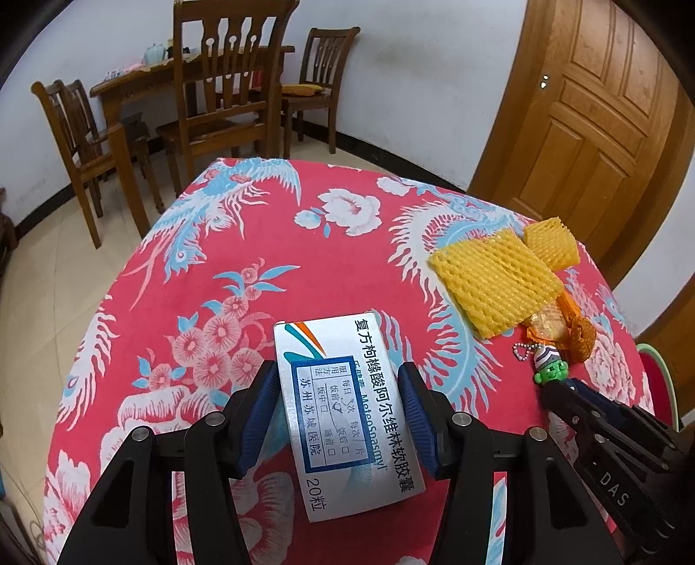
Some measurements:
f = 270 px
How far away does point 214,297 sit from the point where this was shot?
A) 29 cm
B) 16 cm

B

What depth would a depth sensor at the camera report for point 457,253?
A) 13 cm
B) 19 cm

B

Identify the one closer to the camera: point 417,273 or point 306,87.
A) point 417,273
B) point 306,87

A

